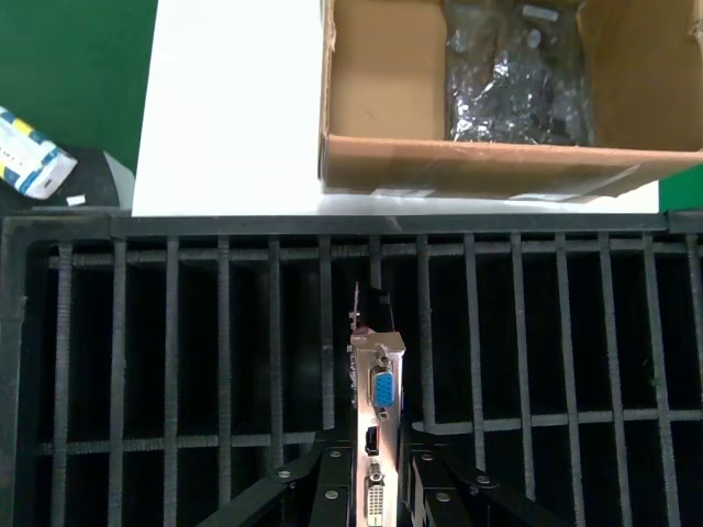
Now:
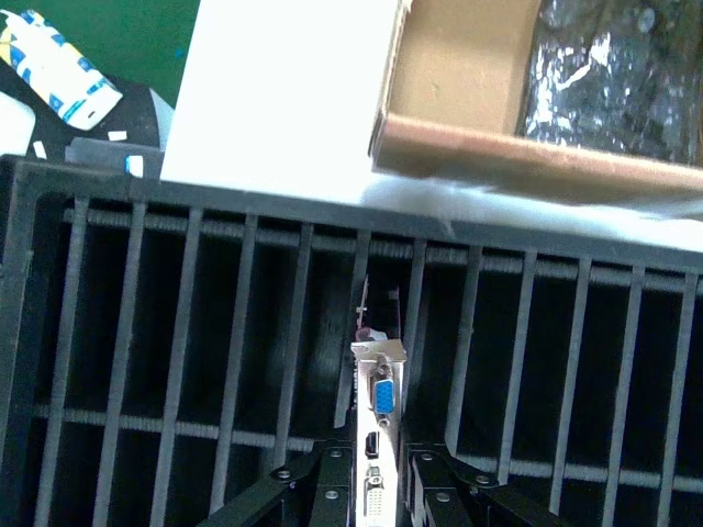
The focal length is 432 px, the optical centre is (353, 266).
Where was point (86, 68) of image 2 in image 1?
[38, 140]
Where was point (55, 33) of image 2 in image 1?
[4, 111]
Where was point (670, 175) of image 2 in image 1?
[568, 153]
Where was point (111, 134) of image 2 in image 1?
[69, 199]
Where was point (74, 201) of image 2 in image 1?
[58, 248]
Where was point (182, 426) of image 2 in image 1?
[183, 439]
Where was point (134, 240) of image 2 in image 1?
[119, 276]
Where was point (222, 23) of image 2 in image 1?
[172, 81]
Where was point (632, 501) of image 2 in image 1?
[594, 439]
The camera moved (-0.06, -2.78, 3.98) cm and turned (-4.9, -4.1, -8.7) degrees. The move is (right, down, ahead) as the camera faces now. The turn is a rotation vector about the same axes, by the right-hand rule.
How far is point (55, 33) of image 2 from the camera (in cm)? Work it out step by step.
Match in image 1: (4, 111)
Lens distortion: small
Corrected for the turn = (4, 111) rotated by (4.9, 4.1, 8.7) degrees = (69, 28)
Parallax in x = 69 - 55 = 14 px
Pixels from centre = 69 - 353 = -284 px
Depth = (focal length * move right - pixels from centre * move ahead) / parallax = (432 * (-0.06) - (-284) * 3.98) / 14 = (-25.92 - (-1130.32)) / 14 = 1104.4 / 14 = 78.9 cm
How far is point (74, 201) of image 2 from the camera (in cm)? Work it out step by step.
Match in image 1: (58, 248)
Lens distortion: small
Corrected for the turn = (58, 248) rotated by (4.9, 4.1, 8.7) degrees = (107, 172)
Parallax in x = 107 - 74 = 33 px
Pixels from centre = 107 - 353 = -246 px
Depth = (focal length * move right - pixels from centre * move ahead) / parallax = (432 * (-0.06) - (-246) * 3.98) / 33 = (-25.92 - (-979.08)) / 33 = 953.16 / 33 = 28.9 cm
